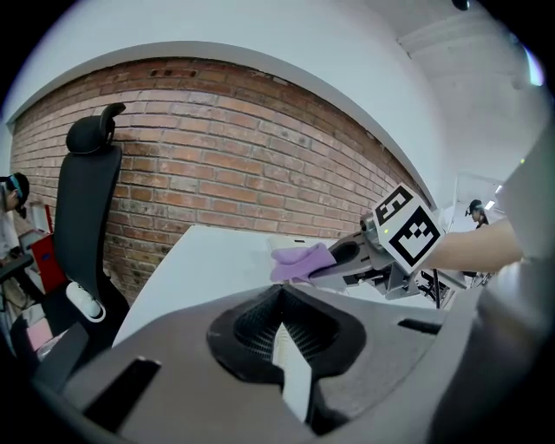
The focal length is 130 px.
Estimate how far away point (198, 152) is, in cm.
41.7
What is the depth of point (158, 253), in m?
0.46
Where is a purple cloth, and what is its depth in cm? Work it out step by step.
Location: (296, 264)
Endpoints: (274, 268), (335, 259)
Size in the image = sqrt((335 - 274)^2 + (268 - 259)^2) = 62 px
Real size ≈ 10.3 cm
Depth = focal length * real size / size in the image = 130 * 10.3 / 62 = 21.6 cm
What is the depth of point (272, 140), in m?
0.49
